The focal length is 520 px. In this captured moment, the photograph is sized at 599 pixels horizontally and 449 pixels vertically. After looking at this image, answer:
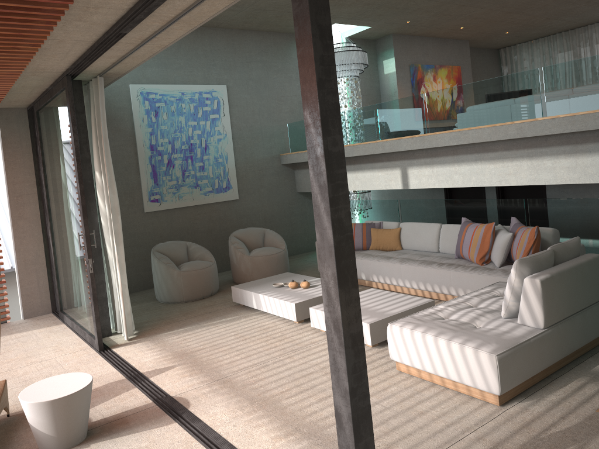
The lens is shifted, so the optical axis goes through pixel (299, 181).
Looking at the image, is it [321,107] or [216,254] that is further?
[216,254]

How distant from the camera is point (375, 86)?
37.4ft

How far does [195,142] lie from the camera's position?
8.82 metres

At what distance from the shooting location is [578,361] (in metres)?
3.98

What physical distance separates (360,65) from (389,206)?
120 inches

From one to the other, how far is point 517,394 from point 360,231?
13.5ft

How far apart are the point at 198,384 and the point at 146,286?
427 centimetres

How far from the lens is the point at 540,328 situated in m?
3.72

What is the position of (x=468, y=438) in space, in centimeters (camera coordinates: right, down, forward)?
(102, 154, 310)

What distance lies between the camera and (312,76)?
2.30 metres

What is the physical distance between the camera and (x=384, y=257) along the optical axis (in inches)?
266

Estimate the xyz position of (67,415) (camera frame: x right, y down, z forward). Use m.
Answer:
(-1.55, 1.57, 3.46)

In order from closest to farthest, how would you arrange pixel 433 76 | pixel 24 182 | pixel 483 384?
pixel 483 384, pixel 24 182, pixel 433 76

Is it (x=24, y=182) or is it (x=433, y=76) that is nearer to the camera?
(x=24, y=182)

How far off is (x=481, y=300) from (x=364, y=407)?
8.06ft

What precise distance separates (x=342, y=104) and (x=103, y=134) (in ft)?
17.9

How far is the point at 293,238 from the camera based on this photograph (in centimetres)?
997

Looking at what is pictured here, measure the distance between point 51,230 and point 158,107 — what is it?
2613 mm

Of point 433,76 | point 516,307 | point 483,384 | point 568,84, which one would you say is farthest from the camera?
point 433,76

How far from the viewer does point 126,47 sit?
466 centimetres

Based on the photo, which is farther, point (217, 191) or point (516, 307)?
point (217, 191)

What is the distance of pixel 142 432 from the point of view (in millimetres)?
3639

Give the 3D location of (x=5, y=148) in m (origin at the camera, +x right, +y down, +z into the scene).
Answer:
(-4.08, -0.46, 7.18)
